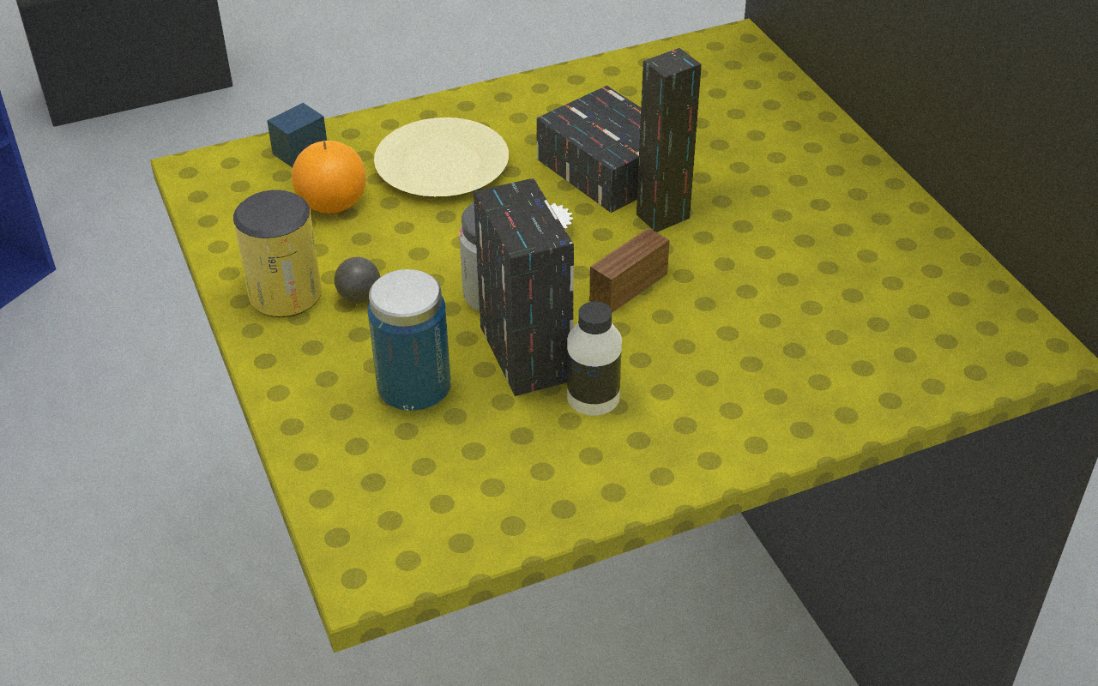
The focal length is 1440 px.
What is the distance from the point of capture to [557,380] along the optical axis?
4.501 feet

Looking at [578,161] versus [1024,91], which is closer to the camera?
[1024,91]

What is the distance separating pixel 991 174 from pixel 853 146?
8.53 inches

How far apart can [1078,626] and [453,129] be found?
4.119 ft

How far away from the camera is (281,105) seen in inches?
127.67

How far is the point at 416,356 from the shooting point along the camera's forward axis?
1300mm

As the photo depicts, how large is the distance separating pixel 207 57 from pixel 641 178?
1.96m

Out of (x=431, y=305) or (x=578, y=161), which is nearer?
(x=431, y=305)

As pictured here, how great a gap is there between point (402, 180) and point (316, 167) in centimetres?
11.2

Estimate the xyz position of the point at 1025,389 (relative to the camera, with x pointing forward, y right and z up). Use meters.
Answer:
(1.369, 0.452, -0.044)

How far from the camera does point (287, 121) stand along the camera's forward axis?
5.322 ft

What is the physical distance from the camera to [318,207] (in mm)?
1545

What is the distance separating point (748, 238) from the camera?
5.047ft

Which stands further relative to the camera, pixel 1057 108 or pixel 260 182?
pixel 260 182

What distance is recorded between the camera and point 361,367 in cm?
139.7

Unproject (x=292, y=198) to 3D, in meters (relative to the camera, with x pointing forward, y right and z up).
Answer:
(1.414, -0.251, 0.142)

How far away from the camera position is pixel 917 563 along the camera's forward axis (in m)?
1.85
